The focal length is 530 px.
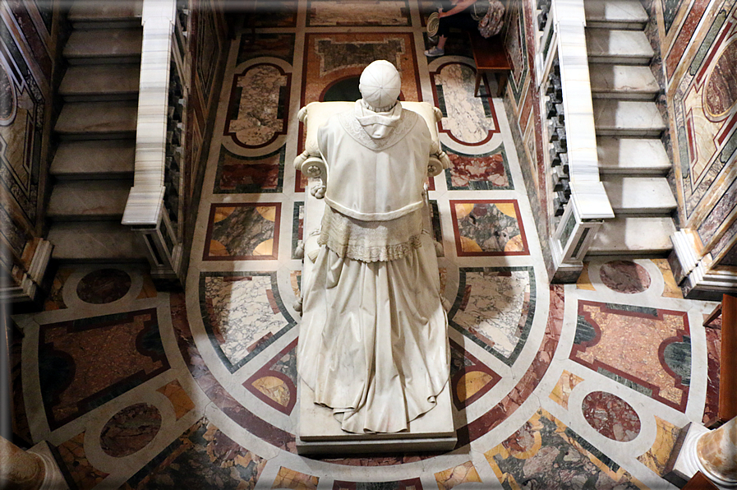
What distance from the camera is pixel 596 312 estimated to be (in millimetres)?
4391

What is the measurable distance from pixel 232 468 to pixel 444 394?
1.50 metres

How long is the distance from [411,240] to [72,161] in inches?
126

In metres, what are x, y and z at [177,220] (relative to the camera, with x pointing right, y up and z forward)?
(-1.59, 0.20, 4.43)

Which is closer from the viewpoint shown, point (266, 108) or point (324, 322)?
point (324, 322)

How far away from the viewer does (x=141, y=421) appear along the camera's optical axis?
3.69 m

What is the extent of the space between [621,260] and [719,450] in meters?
1.90

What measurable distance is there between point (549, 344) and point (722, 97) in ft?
7.59

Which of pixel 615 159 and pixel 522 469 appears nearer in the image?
pixel 522 469

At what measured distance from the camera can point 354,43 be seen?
659 cm

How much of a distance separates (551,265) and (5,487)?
13.3ft

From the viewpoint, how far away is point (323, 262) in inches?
135

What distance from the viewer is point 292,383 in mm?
3926

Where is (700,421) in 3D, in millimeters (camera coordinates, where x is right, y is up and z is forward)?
(2369, -1258, 3779)

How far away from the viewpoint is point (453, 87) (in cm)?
612

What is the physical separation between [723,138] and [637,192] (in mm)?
828

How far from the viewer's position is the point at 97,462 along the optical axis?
3490mm

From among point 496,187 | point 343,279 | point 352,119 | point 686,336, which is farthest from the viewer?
point 496,187

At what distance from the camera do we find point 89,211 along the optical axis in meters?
4.45

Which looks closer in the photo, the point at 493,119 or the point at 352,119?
the point at 352,119

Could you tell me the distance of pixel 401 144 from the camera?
2.70 meters

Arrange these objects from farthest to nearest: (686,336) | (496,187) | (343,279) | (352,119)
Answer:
(496,187) > (686,336) > (343,279) > (352,119)

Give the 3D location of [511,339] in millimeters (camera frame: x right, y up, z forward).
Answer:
(1141, -751, 4227)
